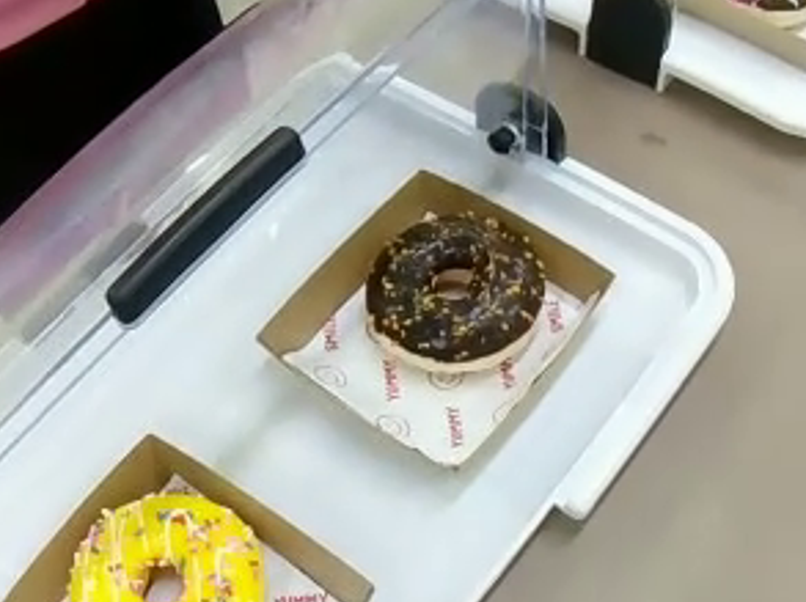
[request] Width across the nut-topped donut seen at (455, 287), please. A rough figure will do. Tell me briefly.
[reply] For the nut-topped donut seen at (455, 287), the width is 9 centimeters.
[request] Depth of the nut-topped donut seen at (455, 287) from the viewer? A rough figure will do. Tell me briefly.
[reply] The nut-topped donut seen at (455, 287) has a depth from the camera of 53 centimeters.
